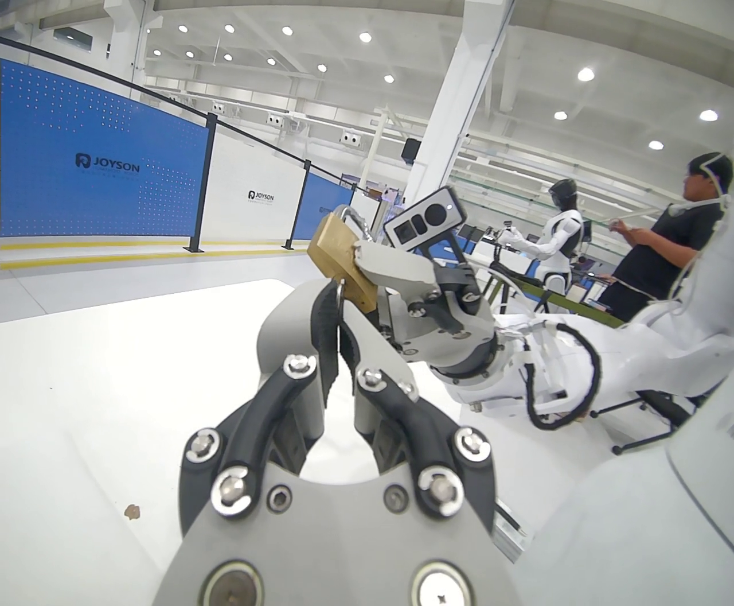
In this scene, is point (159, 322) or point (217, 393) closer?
point (217, 393)

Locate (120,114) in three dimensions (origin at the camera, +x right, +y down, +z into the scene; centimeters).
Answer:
(-143.0, -120.8, 160.2)

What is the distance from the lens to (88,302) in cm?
134.2

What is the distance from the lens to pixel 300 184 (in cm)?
343.1

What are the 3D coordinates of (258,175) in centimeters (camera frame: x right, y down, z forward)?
(-91.7, -134.5, 279.1)

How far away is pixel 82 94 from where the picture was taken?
1.390 m

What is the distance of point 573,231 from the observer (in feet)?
6.883

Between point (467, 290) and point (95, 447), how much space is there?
35.8cm

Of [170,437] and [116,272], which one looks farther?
[116,272]

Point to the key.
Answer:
[340,290]

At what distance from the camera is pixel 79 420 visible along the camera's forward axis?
265 mm

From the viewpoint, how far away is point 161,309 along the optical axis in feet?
1.611

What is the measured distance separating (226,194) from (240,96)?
4764 mm

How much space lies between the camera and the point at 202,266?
7.306ft

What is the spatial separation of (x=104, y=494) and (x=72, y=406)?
0.119m

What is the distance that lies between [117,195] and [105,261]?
47.4cm

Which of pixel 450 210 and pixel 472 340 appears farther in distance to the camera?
pixel 450 210

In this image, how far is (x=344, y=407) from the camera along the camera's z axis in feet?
1.390
